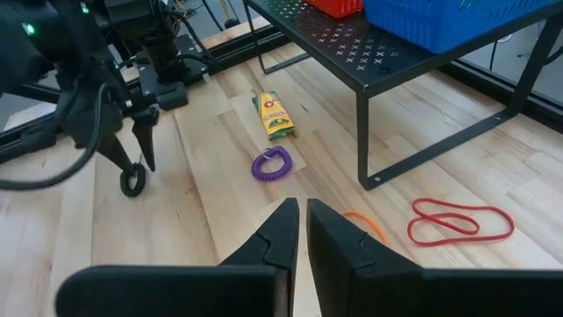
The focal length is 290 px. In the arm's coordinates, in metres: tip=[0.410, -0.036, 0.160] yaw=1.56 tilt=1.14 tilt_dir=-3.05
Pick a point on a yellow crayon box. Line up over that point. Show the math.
Yellow crayon box: pixel (274, 116)
Going straight down, the gripper lands: below the picture
Error right in the picture ~ -0.051 m
Error up in the picture ~ 0.260 m
Picture right, in the arm's axes = (cos(yaw), sin(yaw)) = (cos(1.56), sin(1.56)) = (0.011, 1.000)
Picture up, in the arm's axes = (-sin(yaw), cos(yaw)) = (-1.000, 0.011)
Move = error right * picture right + error up * picture up = -0.051 * (0.011, 1.000) + 0.260 * (-1.000, 0.011) = (-0.261, -0.048) m
Target = tip + move = (0.410, -0.036) + (-0.261, -0.048) = (0.149, -0.084) m
Length of the move = sqrt((-0.261)**2 + (-0.048)**2) = 0.265 m
Lined up before moving (within 0.02 m)? 0.265 >= 0.02, so no
